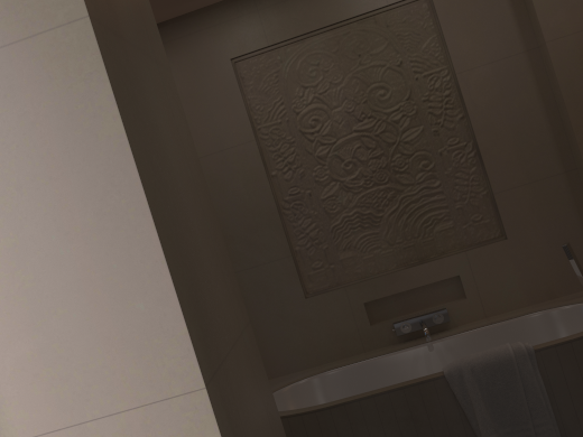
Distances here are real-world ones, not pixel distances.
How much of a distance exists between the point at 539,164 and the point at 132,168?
3.91 m

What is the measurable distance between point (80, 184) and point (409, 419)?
288 cm

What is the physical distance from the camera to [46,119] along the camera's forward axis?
5.25 ft

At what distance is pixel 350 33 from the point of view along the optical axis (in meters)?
5.25

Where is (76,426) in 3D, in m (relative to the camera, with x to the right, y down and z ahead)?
(-0.35, 0.35, 1.62)

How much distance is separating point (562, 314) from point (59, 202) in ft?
12.6

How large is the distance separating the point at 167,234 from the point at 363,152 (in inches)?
144

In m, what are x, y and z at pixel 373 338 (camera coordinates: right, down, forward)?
(0.43, 0.63, 5.27)

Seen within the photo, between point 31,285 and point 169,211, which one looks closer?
point 31,285

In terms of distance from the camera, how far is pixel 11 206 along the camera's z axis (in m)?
1.61

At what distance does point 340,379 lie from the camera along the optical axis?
201 inches

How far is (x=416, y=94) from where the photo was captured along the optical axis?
5.24 m

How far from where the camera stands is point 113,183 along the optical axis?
1.60 meters

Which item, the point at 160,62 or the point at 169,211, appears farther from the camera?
the point at 160,62

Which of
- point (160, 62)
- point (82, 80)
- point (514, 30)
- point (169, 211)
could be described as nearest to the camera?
point (82, 80)

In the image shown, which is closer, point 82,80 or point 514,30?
point 82,80

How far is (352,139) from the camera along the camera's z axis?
5.26 meters

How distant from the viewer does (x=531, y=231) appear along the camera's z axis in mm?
5213

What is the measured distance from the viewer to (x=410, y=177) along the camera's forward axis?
5261mm

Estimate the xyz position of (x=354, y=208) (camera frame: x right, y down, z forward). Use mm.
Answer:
(327, -49, 5279)

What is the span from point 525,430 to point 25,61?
3.10 m

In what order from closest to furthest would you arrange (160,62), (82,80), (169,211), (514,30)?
1. (82,80)
2. (169,211)
3. (160,62)
4. (514,30)

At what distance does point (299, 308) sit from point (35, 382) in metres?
3.70
